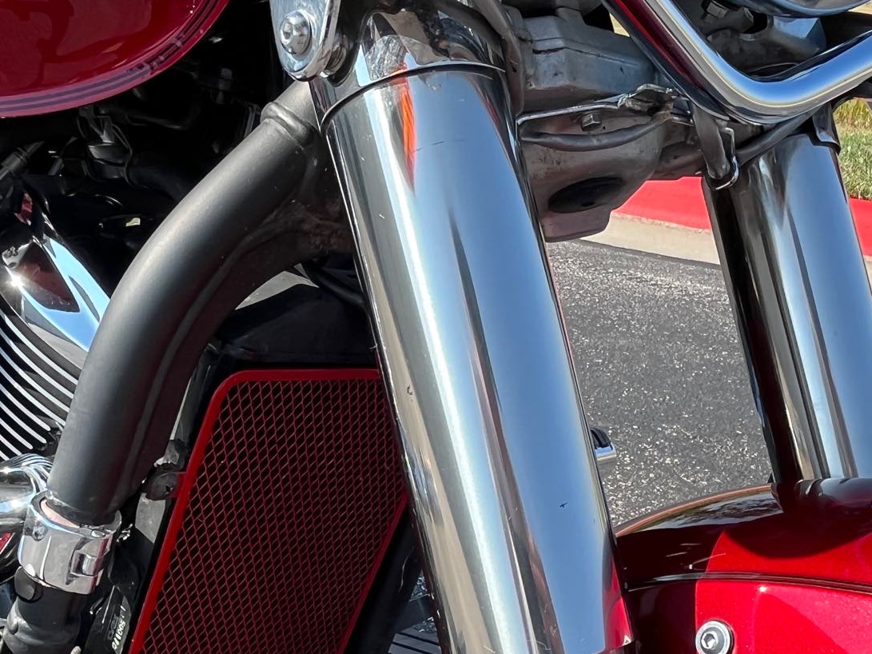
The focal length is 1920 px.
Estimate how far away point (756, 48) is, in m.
1.037
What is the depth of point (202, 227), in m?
0.966
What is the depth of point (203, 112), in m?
1.186
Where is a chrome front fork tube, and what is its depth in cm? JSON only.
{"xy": [809, 319], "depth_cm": 110.4}
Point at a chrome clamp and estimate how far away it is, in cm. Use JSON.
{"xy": [65, 548], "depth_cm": 104.1}
